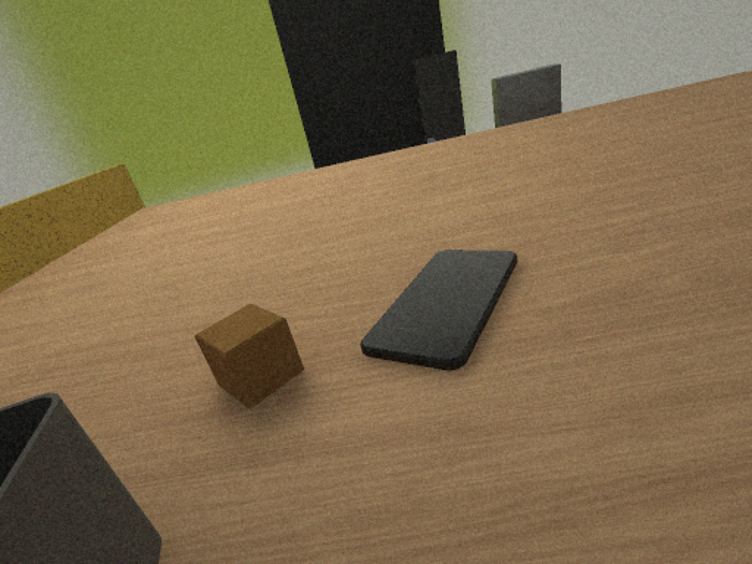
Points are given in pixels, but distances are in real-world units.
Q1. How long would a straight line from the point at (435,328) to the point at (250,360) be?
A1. 0.12 m

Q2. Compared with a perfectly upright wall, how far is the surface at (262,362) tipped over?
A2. 0 deg

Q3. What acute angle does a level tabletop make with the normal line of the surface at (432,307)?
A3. 90 deg

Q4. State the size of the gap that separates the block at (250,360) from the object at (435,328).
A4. 0.04 m

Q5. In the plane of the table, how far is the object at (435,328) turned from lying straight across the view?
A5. 61 deg

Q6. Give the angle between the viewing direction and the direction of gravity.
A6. 64 deg

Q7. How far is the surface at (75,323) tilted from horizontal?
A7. 0 deg

